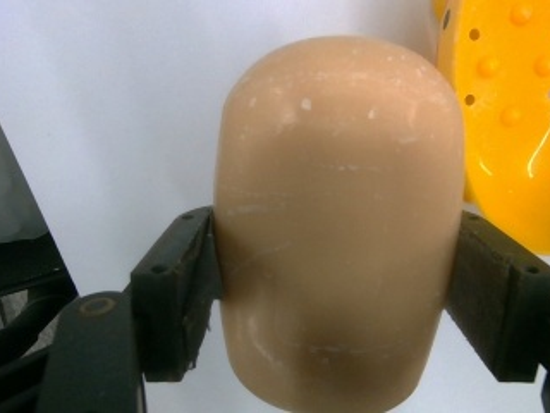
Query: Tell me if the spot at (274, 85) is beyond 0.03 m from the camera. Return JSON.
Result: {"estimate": true}
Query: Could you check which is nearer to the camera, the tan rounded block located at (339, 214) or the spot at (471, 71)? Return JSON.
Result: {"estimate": "tan rounded block located at (339, 214)"}
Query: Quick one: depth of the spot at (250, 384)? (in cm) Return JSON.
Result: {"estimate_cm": 9.1}
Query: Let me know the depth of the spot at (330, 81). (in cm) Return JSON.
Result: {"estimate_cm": 6.6}
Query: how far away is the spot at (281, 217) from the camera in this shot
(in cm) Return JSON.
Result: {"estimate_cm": 7.4}
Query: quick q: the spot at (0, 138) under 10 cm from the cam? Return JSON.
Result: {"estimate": false}
